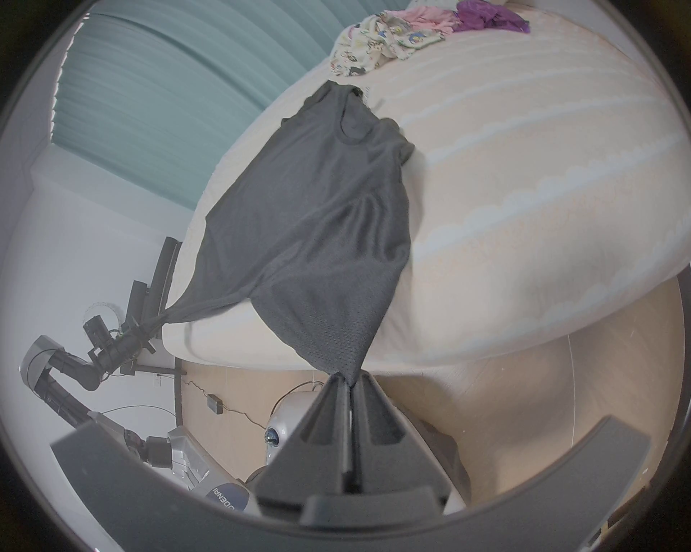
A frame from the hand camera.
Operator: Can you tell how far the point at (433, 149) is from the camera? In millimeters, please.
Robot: 139
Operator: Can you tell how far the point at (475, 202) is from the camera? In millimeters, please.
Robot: 108
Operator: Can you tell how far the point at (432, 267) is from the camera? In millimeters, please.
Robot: 117
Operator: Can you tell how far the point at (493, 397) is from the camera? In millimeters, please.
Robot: 324
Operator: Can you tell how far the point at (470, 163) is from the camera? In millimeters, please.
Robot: 116
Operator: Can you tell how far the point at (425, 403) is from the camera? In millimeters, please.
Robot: 412
